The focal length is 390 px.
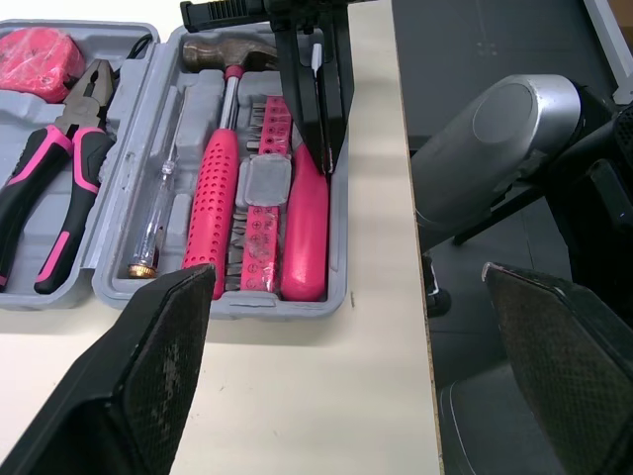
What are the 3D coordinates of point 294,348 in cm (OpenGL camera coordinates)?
(-1.3, -5.2, -18.6)

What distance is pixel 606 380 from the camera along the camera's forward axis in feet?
0.20

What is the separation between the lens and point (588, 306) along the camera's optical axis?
0.228ft

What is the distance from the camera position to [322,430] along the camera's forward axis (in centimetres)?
17.1

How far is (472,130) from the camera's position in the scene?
0.36 m

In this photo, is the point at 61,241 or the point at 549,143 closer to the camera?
the point at 61,241

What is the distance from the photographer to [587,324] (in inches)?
2.60

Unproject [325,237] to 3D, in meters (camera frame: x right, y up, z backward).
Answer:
(0.002, 0.001, -0.201)

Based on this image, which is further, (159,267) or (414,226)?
(414,226)

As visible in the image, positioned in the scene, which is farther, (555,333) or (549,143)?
(549,143)

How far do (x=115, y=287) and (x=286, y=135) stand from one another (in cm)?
12.0

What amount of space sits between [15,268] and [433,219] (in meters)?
0.36

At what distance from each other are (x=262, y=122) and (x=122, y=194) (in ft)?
0.29

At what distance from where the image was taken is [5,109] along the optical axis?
0.24 meters

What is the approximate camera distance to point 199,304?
88 millimetres

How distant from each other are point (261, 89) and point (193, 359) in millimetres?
196

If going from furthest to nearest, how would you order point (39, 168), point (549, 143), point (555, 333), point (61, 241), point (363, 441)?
point (549, 143)
point (39, 168)
point (61, 241)
point (363, 441)
point (555, 333)

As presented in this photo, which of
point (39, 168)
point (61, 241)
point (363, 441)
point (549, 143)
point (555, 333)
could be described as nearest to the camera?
point (555, 333)

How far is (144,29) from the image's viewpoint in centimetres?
25.9

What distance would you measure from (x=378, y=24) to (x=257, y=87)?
123mm

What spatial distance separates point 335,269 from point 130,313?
12.8cm

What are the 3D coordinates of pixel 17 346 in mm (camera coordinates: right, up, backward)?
(-147, -52, -186)

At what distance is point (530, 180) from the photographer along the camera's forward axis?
0.35 m
